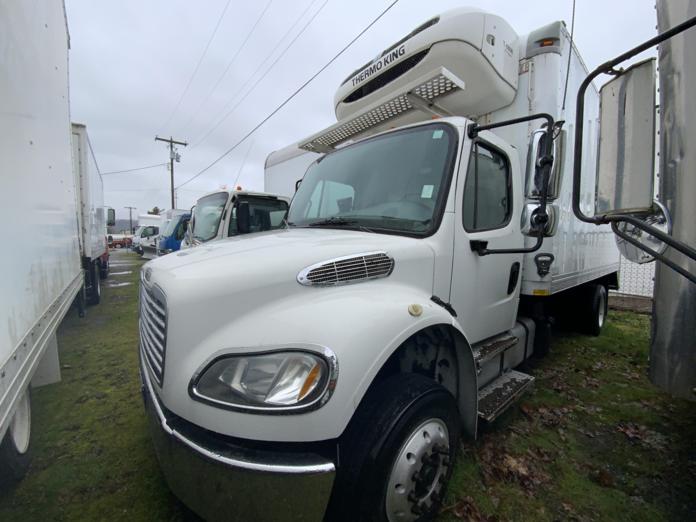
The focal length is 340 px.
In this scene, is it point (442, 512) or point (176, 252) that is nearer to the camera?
point (442, 512)

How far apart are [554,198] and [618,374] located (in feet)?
11.9

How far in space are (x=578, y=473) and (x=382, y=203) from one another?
2.47m

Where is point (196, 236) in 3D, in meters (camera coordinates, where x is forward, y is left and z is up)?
(7.29, 3.27, 0.52)

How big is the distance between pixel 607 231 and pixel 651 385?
89.0 inches

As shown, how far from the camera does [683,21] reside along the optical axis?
147 centimetres

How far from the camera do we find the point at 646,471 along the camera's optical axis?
8.29ft

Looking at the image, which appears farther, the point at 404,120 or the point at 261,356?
the point at 404,120

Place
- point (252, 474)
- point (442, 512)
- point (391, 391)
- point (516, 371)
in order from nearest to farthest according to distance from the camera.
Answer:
point (252, 474), point (391, 391), point (442, 512), point (516, 371)

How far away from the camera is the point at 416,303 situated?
6.07ft

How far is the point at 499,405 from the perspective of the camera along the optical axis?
2.56 m

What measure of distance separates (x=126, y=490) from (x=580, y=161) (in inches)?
129

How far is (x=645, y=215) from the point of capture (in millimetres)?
1464

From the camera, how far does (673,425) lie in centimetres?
315

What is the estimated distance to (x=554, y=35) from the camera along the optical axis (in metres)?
3.24

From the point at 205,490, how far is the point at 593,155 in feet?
16.9

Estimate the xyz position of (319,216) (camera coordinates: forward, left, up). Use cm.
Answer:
(297, 25, 40)

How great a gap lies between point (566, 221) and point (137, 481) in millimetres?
4512

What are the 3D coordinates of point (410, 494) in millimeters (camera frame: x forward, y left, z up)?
(1704, -318, -1176)

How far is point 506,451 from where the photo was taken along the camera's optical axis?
2713 millimetres

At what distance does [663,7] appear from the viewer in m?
1.56

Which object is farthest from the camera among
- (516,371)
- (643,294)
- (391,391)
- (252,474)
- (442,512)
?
(643,294)

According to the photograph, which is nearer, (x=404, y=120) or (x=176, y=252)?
(x=176, y=252)
